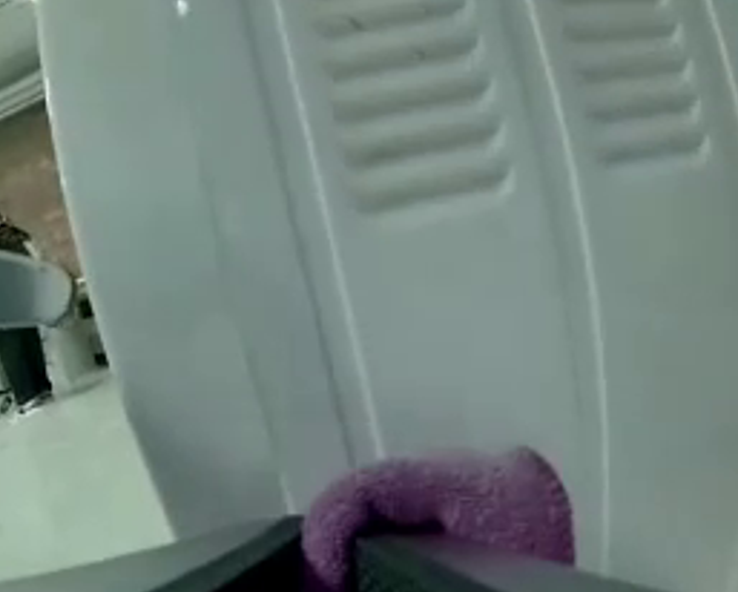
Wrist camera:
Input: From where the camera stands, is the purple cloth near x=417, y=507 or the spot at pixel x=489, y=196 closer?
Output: the purple cloth near x=417, y=507
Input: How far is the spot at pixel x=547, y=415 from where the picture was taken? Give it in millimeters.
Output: roughly 148mm
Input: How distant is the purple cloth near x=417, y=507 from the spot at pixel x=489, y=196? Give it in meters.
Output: roughly 0.10m
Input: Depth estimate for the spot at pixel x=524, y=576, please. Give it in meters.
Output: roughly 0.07m
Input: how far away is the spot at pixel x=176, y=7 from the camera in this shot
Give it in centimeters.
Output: roughly 12cm
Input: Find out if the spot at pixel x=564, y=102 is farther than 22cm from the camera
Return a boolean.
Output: false
